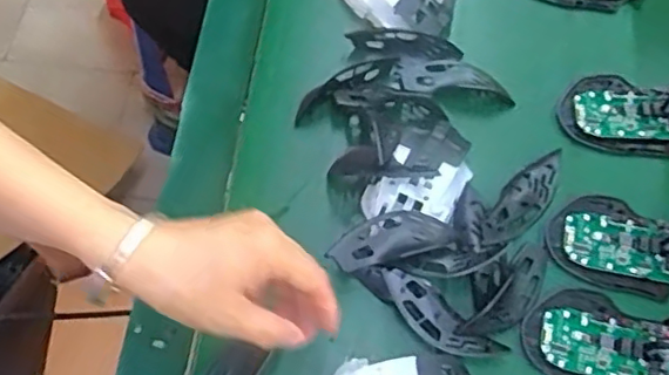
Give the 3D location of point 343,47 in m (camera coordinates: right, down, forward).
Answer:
(0.008, -0.125, 0.612)

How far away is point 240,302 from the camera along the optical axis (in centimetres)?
36.7

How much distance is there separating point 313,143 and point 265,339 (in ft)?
0.760

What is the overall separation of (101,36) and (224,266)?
4.352 ft

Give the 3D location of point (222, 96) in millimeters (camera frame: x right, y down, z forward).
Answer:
(-97, -79, 595)

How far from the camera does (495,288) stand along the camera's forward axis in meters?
0.511

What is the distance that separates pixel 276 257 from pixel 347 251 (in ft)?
0.457

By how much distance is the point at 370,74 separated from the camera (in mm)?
589

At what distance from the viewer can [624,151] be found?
0.561m

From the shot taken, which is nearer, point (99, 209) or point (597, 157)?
point (99, 209)

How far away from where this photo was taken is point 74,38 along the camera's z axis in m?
1.555

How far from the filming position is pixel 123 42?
1.538 meters

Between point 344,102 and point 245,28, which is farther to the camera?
point 245,28

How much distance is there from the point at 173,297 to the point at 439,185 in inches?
9.32

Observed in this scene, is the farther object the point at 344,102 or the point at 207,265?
the point at 344,102

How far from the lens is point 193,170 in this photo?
1.859 feet

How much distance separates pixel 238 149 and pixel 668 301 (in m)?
0.355

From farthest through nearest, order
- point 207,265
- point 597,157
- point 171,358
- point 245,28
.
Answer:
point 245,28, point 597,157, point 171,358, point 207,265

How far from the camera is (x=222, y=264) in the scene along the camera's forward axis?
36.0 cm

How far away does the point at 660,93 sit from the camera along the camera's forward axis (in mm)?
567

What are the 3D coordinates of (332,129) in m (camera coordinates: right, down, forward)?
(-0.001, -0.050, 0.587)

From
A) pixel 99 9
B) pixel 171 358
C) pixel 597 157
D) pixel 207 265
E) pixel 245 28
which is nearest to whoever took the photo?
pixel 207 265

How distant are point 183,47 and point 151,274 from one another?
0.638 meters
